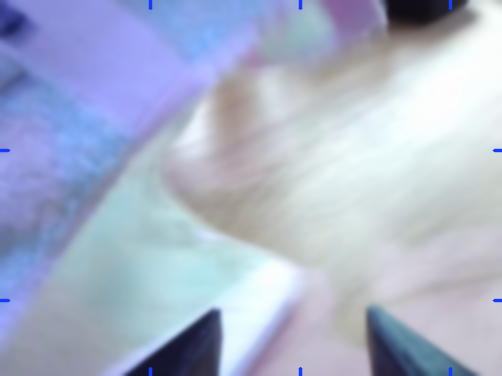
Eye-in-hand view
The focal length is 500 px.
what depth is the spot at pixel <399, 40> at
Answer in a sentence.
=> The spot at pixel <399, 40> sits about 21.5 inches away.
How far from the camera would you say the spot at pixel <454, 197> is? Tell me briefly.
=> Roughly 12.9 inches.
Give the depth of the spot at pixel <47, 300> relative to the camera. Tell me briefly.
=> Approximately 11.1 inches.
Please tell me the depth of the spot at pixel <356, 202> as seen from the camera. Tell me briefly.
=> 13.0 inches, roughly.
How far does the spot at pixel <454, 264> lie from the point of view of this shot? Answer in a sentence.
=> I'd say 11.0 inches.
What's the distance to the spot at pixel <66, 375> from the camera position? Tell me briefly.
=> Close to 9.6 inches.
